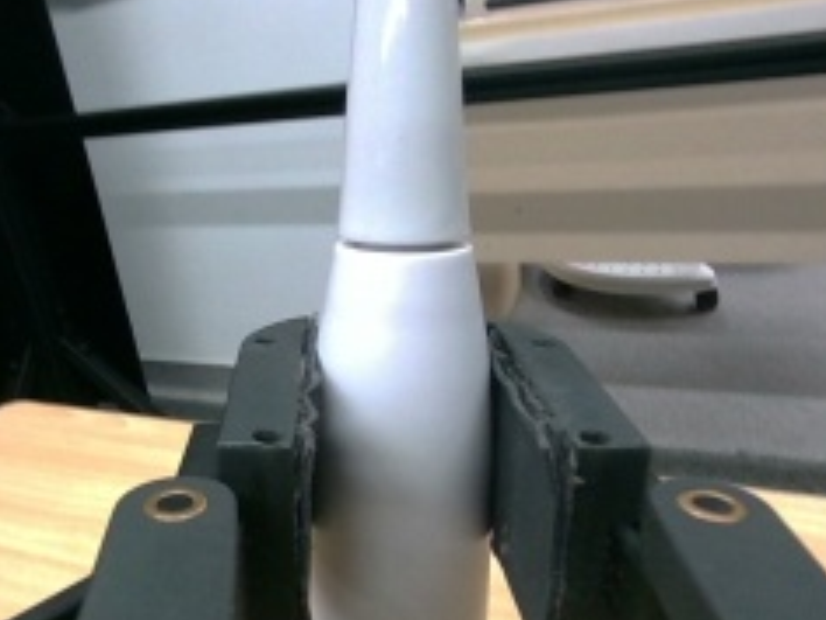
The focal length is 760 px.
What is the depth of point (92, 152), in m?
1.604
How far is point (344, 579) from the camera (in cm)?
9.6
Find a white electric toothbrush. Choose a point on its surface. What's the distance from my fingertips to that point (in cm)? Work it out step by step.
Where the fingertips would meet: pixel (391, 380), depth ≈ 11.2 cm
White electric toothbrush: pixel (400, 334), depth ≈ 9.0 cm
Ahead = object depth - fingertip depth = 9.0 - 11.2 = -2.2 cm
Right of the fingertips ≈ -0.1 cm
Down from the fingertips ≈ -0.7 cm
Distance = sqrt(ahead^2 + right^2 + down^2) = sqrt((-2.2)^2 + (-0.1)^2 + (-0.7)^2) = 2.3 cm
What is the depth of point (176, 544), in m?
0.065
